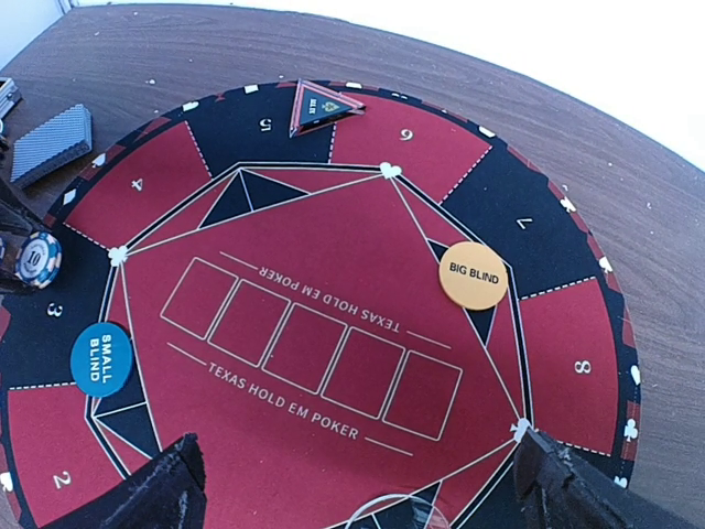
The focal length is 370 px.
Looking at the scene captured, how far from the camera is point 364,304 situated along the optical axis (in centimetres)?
22.7

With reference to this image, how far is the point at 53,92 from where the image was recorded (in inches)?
12.10

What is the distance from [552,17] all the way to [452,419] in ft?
1.355

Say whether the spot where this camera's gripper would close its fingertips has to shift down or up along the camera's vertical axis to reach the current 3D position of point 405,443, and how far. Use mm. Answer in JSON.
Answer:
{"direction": "down", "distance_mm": 47}

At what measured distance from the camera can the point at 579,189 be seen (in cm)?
29.3

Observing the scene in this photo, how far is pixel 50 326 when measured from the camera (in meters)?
0.197

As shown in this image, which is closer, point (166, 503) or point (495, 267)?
point (166, 503)

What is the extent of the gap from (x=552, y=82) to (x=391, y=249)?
32.8 centimetres

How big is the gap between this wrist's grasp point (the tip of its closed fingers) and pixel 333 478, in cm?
10.9

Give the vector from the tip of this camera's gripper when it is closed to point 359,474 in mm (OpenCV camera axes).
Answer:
(-1, 62, 90)

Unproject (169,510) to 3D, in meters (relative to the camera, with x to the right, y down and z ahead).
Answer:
(-0.048, 0.064, 0.073)

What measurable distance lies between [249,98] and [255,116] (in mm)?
26

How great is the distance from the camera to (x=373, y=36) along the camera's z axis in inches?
14.51

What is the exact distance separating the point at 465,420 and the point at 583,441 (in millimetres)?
89

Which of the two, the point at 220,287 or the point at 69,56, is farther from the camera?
the point at 69,56

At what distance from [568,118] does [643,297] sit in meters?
0.205

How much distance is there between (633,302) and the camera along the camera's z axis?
24.6 cm

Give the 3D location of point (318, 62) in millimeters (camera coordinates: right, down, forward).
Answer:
(-39, -199, 337)

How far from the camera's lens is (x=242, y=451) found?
182 millimetres

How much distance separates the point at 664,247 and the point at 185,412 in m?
0.417

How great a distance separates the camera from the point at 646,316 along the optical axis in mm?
241

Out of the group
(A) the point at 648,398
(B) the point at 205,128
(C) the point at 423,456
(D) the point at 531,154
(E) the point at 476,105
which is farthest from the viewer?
(E) the point at 476,105

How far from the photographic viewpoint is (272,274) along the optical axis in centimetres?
23.1

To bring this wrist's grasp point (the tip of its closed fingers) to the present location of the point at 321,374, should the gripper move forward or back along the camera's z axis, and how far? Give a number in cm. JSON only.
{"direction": "forward", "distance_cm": 11.4}

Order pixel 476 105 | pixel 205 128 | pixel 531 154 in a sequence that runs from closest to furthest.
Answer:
pixel 205 128, pixel 531 154, pixel 476 105

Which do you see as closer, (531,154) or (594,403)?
(594,403)

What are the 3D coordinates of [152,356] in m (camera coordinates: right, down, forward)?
(-0.125, 0.058, 0.200)
